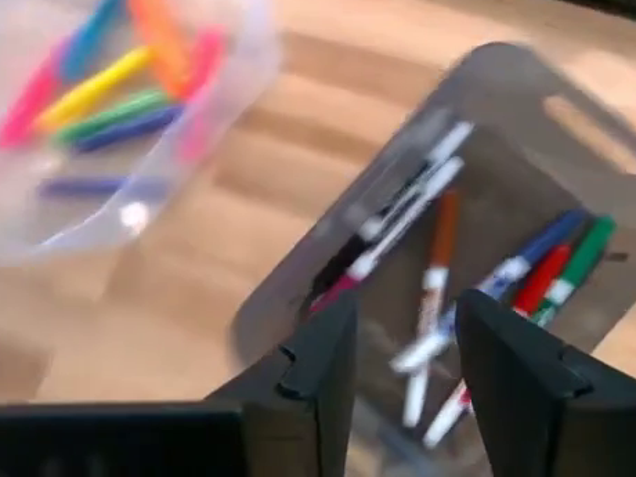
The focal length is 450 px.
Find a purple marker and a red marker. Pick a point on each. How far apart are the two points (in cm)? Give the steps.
Purple marker: pixel (150, 122), depth ≈ 28.0 cm
Red marker: pixel (531, 295), depth ≈ 25.3 cm
Gap in the image plane ≈ 25.3 cm
Depth gap = 28.0 − 25.3 = 2.7 cm
Straight-line distance = √(gap in the image plane² + depth gap²) = √(25.3² + 2.7²) = 25.4 cm
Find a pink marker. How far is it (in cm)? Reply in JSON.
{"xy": [39, 90], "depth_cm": 28.8}
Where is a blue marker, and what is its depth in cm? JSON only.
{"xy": [513, 268], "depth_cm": 25.8}
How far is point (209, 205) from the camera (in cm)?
28.6
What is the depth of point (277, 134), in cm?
28.6
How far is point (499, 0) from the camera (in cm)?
28.3
